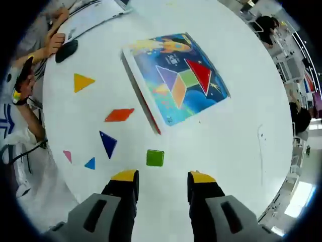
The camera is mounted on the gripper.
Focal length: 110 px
How far into the scene is the green square at pixel <155, 158>, counting from the camera?
The green square at pixel <155, 158> has a depth from the camera of 19.3cm.

Could a parallel gripper set to 2cm close around the green square at pixel <155, 158>?
no

